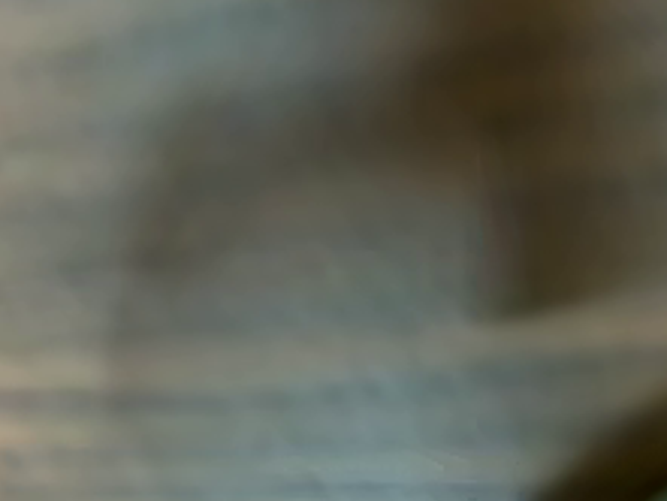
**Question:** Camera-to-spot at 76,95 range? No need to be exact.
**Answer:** about 5in

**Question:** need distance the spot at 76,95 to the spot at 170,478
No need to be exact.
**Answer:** about 2in

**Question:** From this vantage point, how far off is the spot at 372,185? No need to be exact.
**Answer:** about 5in

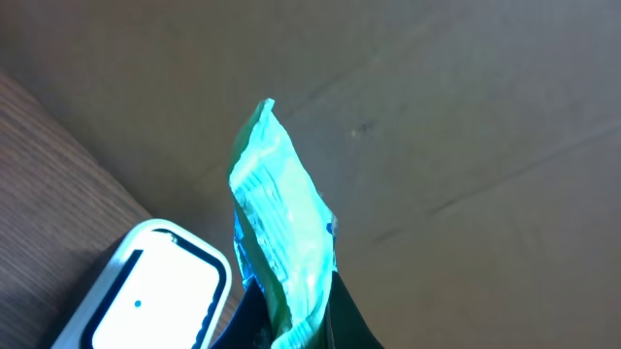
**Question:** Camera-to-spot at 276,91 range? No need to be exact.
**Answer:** about 10in

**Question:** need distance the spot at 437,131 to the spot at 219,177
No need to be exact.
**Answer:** about 8in

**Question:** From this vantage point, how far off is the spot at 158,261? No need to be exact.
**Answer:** about 8in

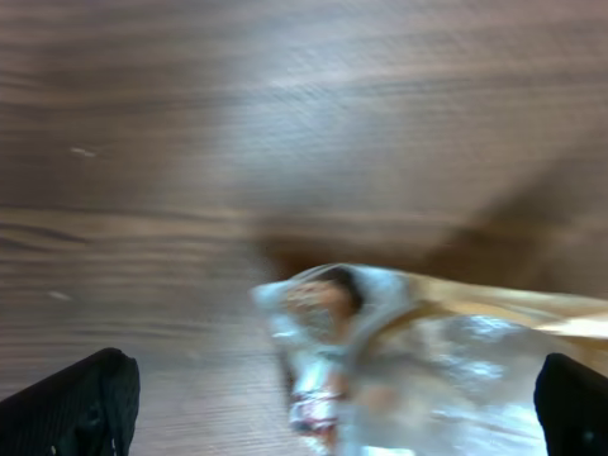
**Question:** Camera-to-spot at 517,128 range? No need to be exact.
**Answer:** about 8in

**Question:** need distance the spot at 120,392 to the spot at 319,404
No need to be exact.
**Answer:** about 6in

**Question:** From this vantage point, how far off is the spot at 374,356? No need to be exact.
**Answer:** about 8in

